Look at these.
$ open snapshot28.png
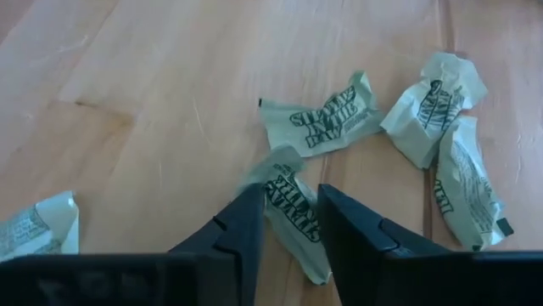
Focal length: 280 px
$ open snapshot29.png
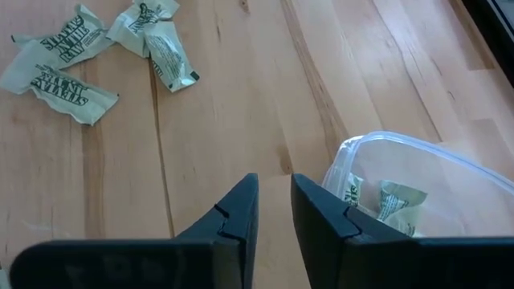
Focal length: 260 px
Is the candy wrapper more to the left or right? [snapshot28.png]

right

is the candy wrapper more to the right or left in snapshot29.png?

left

